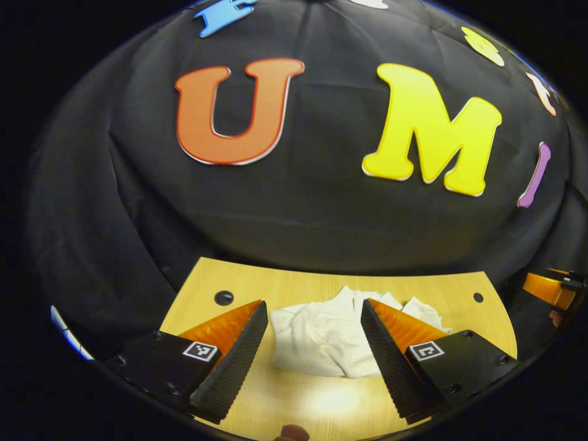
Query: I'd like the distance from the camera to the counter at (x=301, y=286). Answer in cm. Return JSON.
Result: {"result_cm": 46.6}
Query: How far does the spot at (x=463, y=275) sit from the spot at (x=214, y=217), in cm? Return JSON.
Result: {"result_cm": 79.2}
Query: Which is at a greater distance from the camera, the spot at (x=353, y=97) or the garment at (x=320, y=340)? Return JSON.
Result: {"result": "garment at (x=320, y=340)"}
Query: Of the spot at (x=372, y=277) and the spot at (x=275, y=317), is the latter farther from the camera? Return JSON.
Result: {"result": false}
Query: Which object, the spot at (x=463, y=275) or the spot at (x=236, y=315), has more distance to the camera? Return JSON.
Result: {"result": "spot at (x=463, y=275)"}
